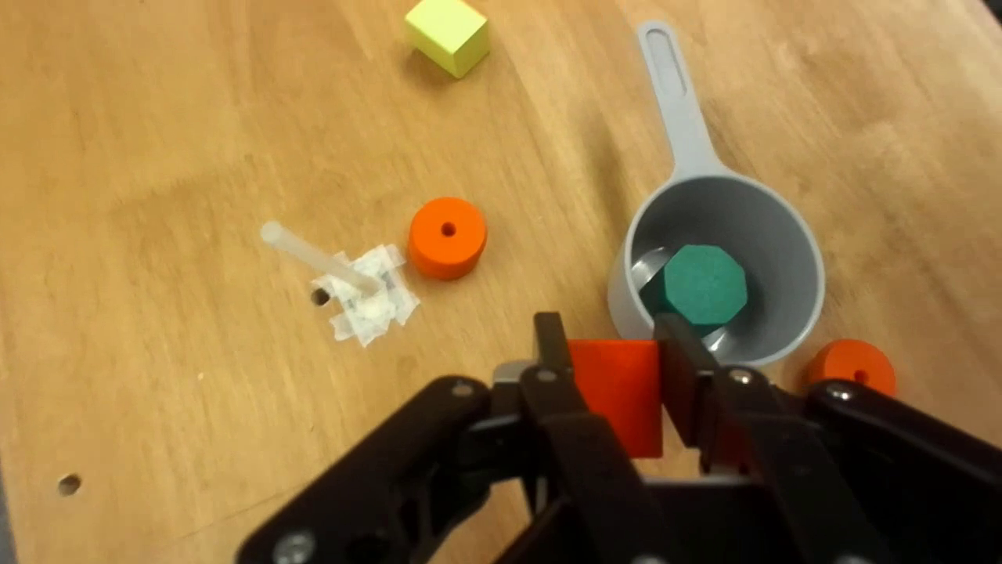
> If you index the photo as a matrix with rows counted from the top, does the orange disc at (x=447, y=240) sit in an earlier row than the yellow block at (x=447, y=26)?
No.
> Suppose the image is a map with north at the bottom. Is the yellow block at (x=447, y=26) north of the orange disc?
No.
